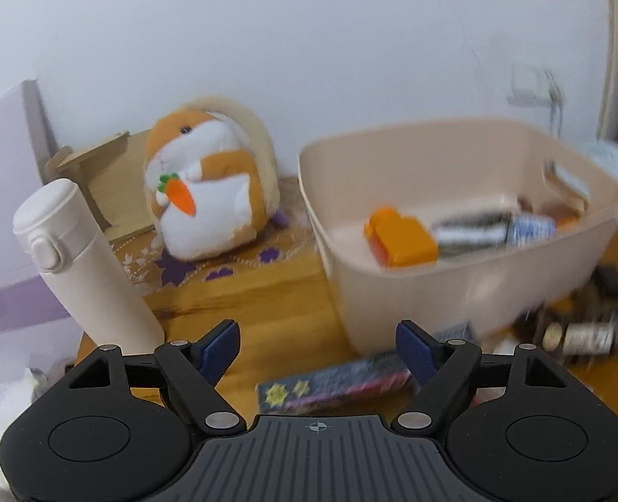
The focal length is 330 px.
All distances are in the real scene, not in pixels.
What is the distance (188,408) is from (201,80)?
45.0 cm

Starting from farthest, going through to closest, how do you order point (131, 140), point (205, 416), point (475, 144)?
point (131, 140) > point (475, 144) > point (205, 416)

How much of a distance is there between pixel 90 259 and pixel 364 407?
23.3 centimetres

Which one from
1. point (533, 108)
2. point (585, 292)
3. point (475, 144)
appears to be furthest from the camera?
point (533, 108)

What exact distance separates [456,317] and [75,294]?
0.942ft

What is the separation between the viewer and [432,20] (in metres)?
0.393

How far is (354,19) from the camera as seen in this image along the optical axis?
0.382m

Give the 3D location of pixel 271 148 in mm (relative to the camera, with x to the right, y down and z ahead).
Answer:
(-41, -110, 339)

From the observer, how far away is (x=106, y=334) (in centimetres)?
23.7

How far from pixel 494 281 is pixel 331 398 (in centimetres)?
13.7

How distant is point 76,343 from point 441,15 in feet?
2.778

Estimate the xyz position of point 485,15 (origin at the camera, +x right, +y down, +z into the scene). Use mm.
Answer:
(302, -407, 389)

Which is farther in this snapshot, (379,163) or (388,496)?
(379,163)

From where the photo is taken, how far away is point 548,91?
492mm

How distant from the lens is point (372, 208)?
0.377 meters

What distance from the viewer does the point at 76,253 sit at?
0.188 metres

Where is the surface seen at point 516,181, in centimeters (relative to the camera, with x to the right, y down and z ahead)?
(27.4, -9.1, 36.1)

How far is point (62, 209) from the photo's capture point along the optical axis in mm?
174

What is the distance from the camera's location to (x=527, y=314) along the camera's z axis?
0.236 meters

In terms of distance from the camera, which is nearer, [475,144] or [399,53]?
[475,144]

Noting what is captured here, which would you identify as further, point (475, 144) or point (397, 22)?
point (397, 22)

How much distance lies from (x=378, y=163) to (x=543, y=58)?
50.7 cm

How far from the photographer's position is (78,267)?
0.633 feet
